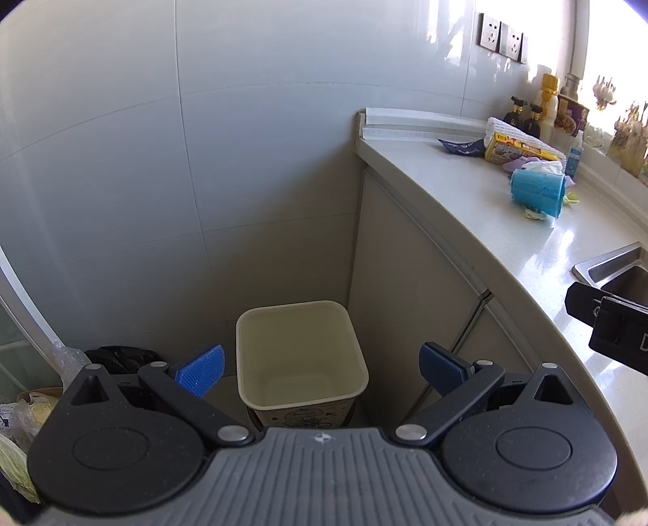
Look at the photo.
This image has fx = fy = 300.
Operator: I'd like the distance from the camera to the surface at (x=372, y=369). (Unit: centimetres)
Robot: It's about 75.9 cm away.
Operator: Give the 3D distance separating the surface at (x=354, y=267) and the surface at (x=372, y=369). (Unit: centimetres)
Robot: ~28.0 cm
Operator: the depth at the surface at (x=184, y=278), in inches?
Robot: 26.5 in, roughly.
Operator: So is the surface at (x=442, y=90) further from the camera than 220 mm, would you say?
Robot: yes
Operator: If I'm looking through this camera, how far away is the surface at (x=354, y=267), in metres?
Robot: The camera is 0.790 m from the surface at (x=354, y=267).
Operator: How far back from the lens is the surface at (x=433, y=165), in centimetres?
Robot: Roughly 46.1 cm.
